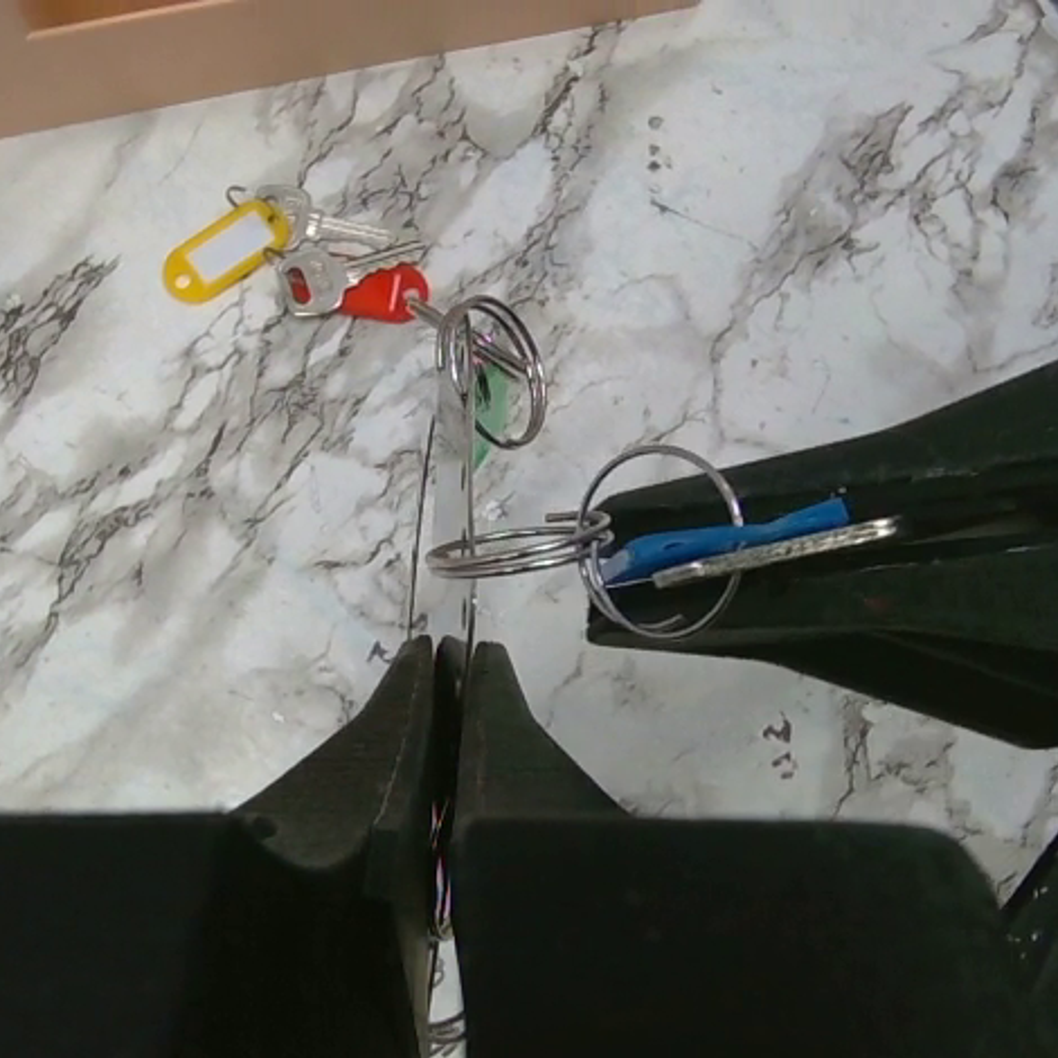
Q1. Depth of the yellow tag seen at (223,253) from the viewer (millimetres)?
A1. 313

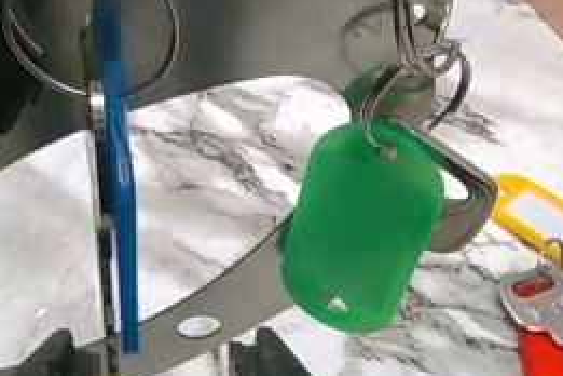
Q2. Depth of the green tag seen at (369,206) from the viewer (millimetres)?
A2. 123

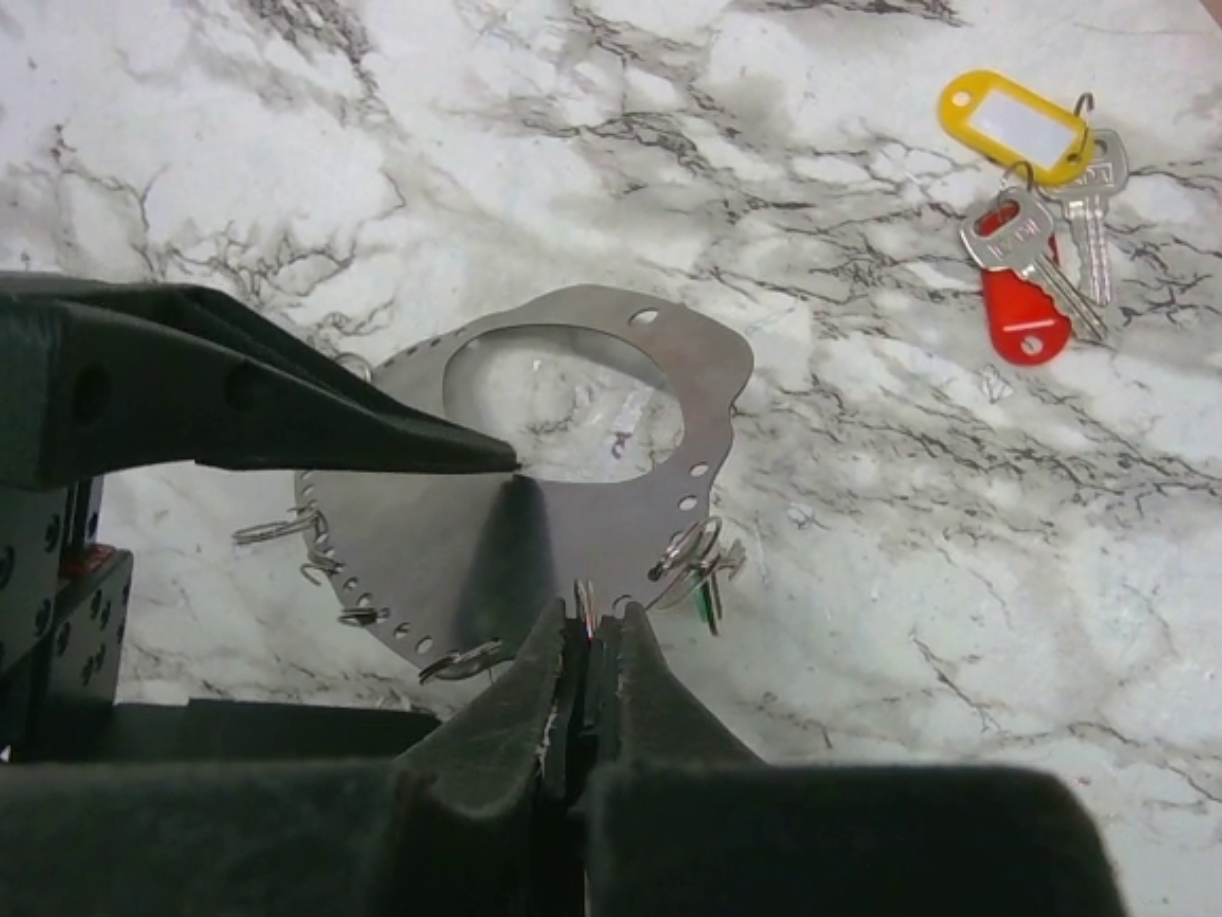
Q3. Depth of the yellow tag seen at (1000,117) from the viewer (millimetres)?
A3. 251

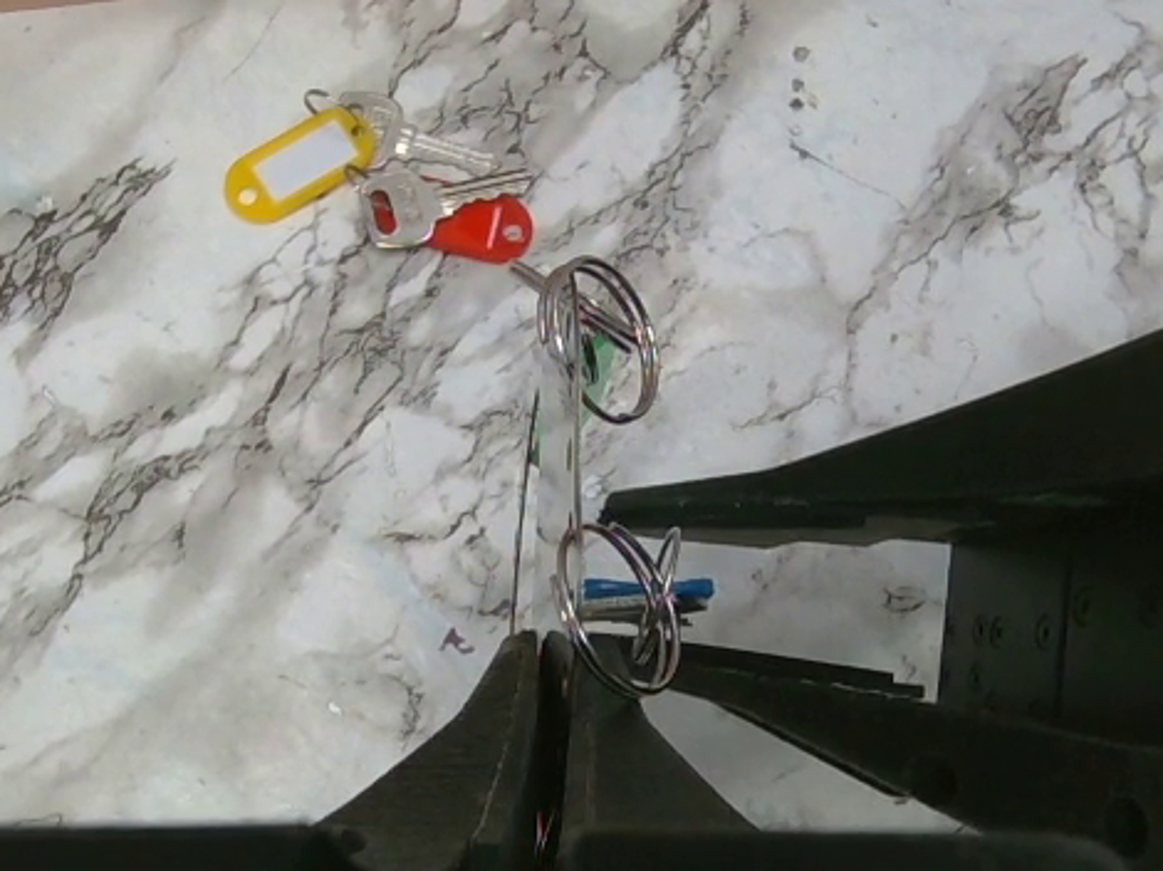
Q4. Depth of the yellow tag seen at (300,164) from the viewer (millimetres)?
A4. 295

